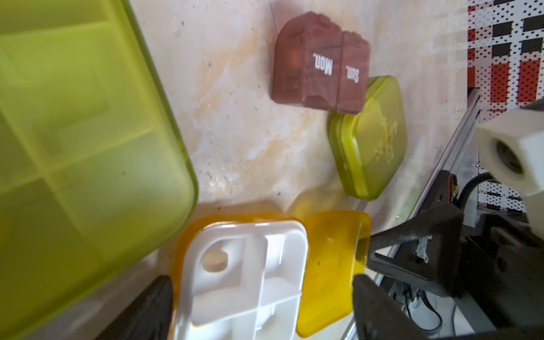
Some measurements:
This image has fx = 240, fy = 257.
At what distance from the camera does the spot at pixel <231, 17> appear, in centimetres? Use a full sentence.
The spot at pixel <231, 17> is at a depth of 10.1 centimetres.

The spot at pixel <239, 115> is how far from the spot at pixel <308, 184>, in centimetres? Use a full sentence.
The distance of the spot at pixel <308, 184> from the spot at pixel <239, 115> is about 6.8 centimetres.

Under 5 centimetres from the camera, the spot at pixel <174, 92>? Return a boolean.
False

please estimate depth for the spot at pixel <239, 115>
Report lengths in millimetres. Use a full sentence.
Seen from the camera, the spot at pixel <239, 115> lies at a depth of 113 millimetres.

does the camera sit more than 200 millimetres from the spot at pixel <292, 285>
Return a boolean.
False

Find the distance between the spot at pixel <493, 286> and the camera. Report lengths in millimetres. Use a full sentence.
The camera sees the spot at pixel <493, 286> at a depth of 168 millimetres.

